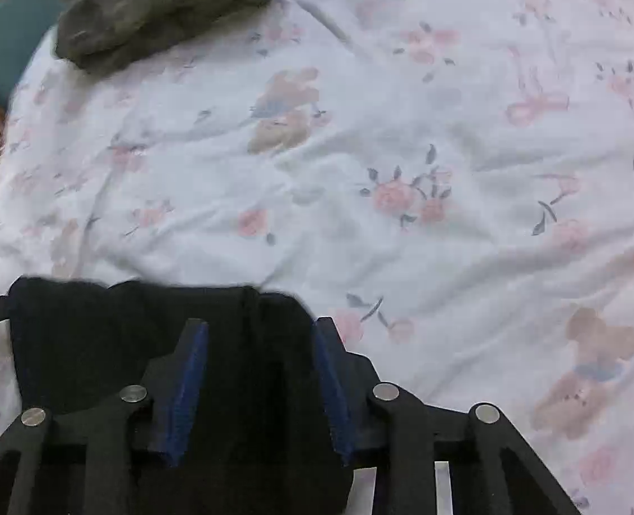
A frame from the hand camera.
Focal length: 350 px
Query: Based on this photo, what's the distance between the spot at (484, 43) and the spot at (373, 480) in cm? Round it. Write numbers in words.
Result: Twenty-seven centimetres
Query: What's the range from the camera to the spot at (159, 42) in cm? Round it. Write numbers in words.
Result: Twenty-nine centimetres
Query: Next, the distance between the spot at (113, 310) and the spot at (159, 42). Report lengths in cm. Round it. Write numbers in words.
Result: Twenty-eight centimetres
Query: Give me the depth of the spot at (113, 310). Report lengths in cm. Round it. Write numbers in words.
Result: Eighteen centimetres
Query: distance from camera to the spot at (15, 259) in cm? Round it. Write numbers in words.
Result: Twenty-six centimetres
Query: i need the depth for the spot at (484, 43)
Report lengths in cm. Round it. Write numbers in words.
Result: Nineteen centimetres
Query: how far apart the spot at (15, 259) and the spot at (92, 204)
Report lengths in cm. Round it. Write numbers in words.
Result: Thirteen centimetres
Query: Am I right that the spot at (92, 204) is closer to the camera than the spot at (169, 249), or not? Yes or no?
Result: No
